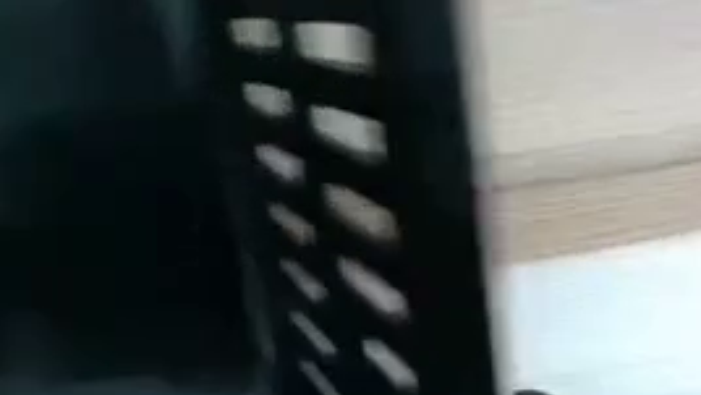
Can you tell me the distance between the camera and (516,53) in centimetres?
11.6

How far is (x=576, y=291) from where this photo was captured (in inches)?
5.02

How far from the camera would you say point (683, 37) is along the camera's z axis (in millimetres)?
121

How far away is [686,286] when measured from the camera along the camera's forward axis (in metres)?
0.131

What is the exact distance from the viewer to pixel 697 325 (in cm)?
13.4

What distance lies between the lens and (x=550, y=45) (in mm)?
117

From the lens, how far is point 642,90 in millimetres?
122

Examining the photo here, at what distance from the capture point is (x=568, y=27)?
11.7cm

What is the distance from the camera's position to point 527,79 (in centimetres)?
11.8
